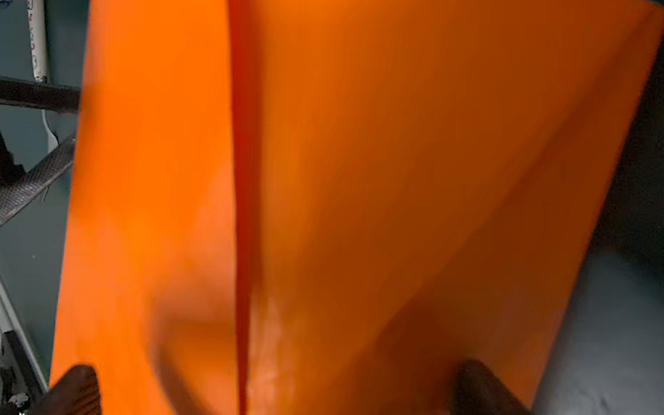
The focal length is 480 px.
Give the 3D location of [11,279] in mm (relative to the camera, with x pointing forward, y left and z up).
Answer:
(473, 329, -70)

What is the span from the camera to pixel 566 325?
0.14 meters

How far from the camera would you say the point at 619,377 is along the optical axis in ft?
0.45

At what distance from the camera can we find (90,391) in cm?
8.8

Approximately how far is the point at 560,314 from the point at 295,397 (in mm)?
75

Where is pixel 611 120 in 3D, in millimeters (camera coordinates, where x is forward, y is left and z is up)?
(115, -62, 19)

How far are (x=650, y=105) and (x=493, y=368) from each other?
0.07 meters

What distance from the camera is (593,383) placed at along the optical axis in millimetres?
140

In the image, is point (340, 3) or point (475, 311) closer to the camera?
point (340, 3)

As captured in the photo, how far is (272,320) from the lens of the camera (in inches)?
3.64

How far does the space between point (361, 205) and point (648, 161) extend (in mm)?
78

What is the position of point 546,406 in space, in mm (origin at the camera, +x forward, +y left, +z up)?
(148, -56, -48)

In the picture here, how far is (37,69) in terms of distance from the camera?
363mm

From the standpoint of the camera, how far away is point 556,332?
136mm

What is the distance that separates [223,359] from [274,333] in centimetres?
1.2

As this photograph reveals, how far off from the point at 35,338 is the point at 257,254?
0.44 meters

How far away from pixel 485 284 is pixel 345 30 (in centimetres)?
5.6

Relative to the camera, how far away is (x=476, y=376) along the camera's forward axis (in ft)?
0.33

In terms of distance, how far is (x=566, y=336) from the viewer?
142 millimetres
